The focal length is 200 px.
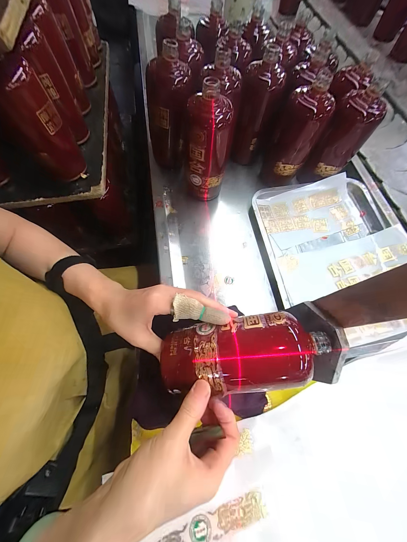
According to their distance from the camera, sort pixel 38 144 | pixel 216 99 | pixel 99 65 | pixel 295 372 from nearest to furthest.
1. pixel 295 372
2. pixel 216 99
3. pixel 38 144
4. pixel 99 65

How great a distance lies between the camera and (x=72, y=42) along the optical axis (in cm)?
43.4

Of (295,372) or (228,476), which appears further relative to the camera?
(228,476)

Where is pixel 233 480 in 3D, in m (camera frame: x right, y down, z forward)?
(0.038, 0.268, 0.251)

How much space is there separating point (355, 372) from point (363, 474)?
129 millimetres

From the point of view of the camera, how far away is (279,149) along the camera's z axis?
428 mm

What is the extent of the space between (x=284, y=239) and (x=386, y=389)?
29.5cm

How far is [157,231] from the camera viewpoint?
39.9cm

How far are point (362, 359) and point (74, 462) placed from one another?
469 mm

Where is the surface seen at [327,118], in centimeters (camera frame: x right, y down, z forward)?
(21.9, -27.1, 34.9)

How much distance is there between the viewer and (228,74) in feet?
1.088

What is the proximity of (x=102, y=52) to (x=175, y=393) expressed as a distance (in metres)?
0.873

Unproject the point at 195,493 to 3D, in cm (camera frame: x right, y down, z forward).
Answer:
(-0.6, 18.4, 16.3)

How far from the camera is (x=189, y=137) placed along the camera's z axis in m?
0.322

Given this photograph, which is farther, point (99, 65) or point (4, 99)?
point (99, 65)

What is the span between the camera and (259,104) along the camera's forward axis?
0.395m

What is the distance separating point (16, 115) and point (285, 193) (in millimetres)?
481

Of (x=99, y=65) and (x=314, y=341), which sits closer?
(x=314, y=341)

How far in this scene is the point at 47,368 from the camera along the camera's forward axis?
0.177 metres

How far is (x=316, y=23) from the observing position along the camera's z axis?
2.657 ft

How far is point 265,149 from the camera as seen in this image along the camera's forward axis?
0.440 metres

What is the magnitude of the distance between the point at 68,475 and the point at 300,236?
0.558 metres

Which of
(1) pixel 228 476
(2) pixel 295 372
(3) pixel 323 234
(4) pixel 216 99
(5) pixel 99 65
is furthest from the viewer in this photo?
(5) pixel 99 65
